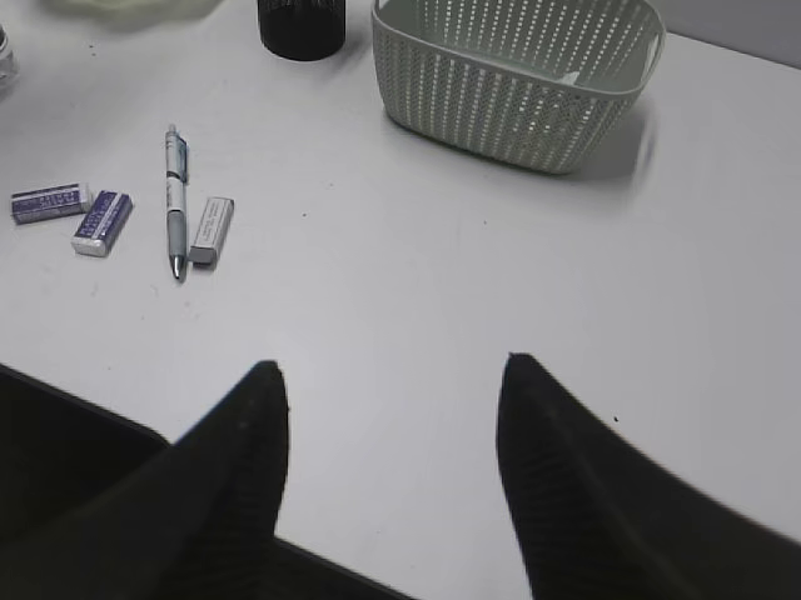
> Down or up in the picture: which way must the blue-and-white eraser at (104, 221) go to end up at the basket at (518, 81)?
up
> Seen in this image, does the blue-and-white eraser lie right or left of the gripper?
left
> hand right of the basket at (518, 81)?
no
